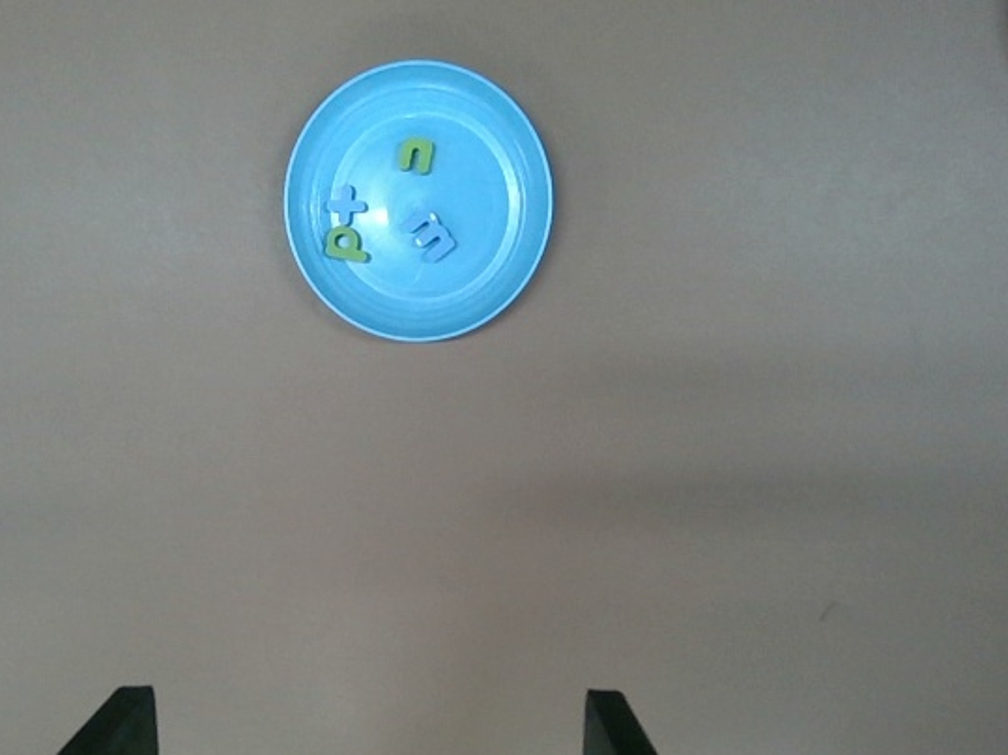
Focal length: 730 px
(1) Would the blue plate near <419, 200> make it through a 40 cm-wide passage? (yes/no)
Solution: Yes.
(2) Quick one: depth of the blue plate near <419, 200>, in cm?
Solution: About 55.4 cm.
